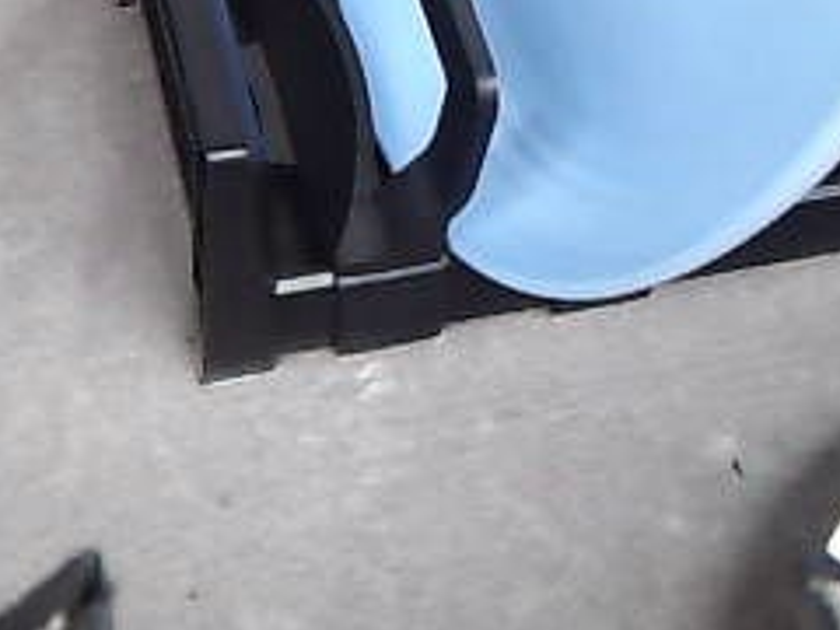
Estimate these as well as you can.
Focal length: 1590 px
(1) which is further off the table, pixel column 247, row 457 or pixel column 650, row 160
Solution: Pixel column 650, row 160
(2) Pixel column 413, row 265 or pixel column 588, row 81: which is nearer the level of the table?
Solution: Pixel column 413, row 265
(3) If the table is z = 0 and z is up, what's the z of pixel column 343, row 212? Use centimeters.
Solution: Roughly 2.6 centimetres
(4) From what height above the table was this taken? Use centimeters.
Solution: Roughly 30.7 centimetres
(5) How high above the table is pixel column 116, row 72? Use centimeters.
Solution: Roughly 0.0 centimetres
